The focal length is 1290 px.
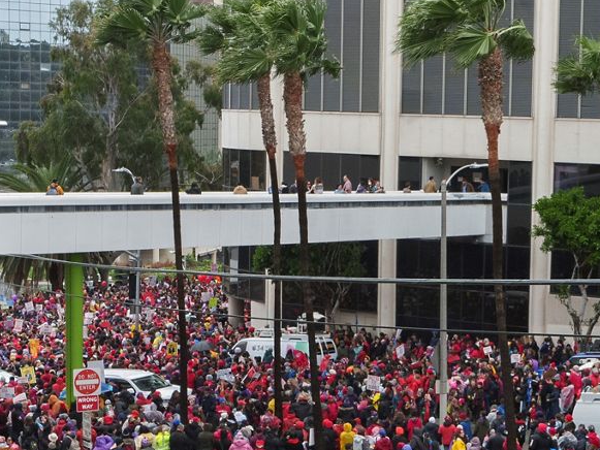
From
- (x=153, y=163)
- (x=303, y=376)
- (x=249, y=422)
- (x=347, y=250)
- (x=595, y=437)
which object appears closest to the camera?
(x=595, y=437)

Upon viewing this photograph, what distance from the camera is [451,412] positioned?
32.0 m

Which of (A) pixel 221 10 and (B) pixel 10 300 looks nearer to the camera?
(A) pixel 221 10

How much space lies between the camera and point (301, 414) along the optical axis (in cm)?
3075

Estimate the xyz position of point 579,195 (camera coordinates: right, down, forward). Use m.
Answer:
(9.78, -1.03, 44.88)

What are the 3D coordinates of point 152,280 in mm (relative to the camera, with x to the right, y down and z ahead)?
(-8825, 3298, 77466)

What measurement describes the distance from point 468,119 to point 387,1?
5872 mm

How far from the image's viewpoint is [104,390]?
34.5 metres

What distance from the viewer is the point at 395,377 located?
36975mm

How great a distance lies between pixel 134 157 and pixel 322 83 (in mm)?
21871

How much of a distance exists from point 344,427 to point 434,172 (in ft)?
84.4

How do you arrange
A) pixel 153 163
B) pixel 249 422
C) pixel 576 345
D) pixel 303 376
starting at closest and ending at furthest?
pixel 249 422
pixel 303 376
pixel 576 345
pixel 153 163

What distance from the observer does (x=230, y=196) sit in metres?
40.4

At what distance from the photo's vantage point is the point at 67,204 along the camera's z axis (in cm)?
3551

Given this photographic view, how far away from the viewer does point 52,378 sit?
36743mm

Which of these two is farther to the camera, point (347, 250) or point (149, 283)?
point (149, 283)

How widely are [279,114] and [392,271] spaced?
8459 millimetres

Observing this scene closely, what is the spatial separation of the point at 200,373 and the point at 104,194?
584 cm

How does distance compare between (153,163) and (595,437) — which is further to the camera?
(153,163)

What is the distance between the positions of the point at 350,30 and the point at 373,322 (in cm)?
1210

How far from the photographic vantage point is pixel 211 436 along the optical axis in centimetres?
2785

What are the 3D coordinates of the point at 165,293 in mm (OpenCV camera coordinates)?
(-6554, 3351, 63289)

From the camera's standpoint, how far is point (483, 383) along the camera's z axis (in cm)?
3461
